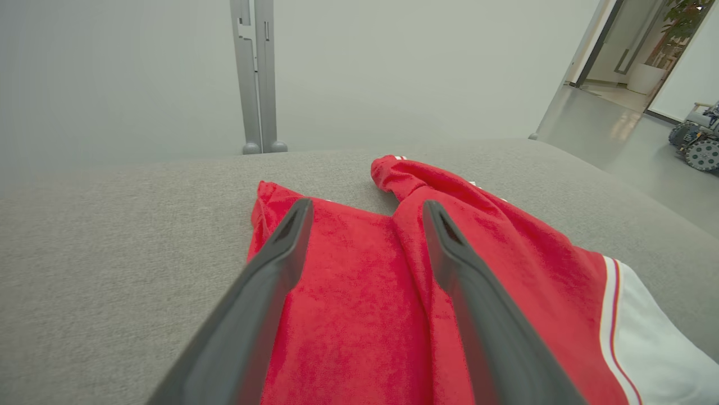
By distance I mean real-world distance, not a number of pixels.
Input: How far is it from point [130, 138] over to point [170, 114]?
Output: Just about 3.9 inches.
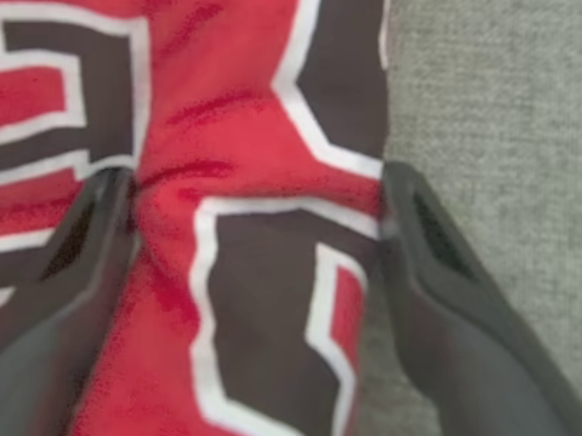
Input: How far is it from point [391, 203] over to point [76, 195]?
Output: Just about 1.7 inches.
